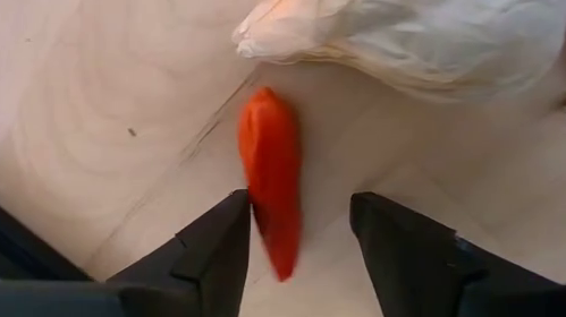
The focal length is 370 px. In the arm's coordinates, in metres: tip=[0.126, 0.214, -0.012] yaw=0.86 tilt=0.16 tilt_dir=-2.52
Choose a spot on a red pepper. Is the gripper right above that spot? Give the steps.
Red pepper: at (273, 177)
Where the gripper would land: (305, 212)
Error right in the picture ≈ -0.009 m
Error up in the picture ≈ 0.013 m
Picture right, in the arm's axes = (cos(yaw), sin(yaw)) = (cos(0.86), sin(0.86)) = (0.652, 0.758)
Picture up, in the arm's axes = (-sin(yaw), cos(yaw)) = (-0.758, 0.652)
Move = error right × picture right + error up × picture up = -0.009 × (0.652, 0.758) + 0.013 × (-0.758, 0.652) = (-0.016, 0.002) m
New position = tip + move = (0.126, 0.214) + (-0.016, 0.002) = (0.110, 0.216) m
Distance to move = √((-0.016)² + 0.002²) = 0.016 m
Lined up (within 0.02 m)? 0.016 < 0.02, so yes
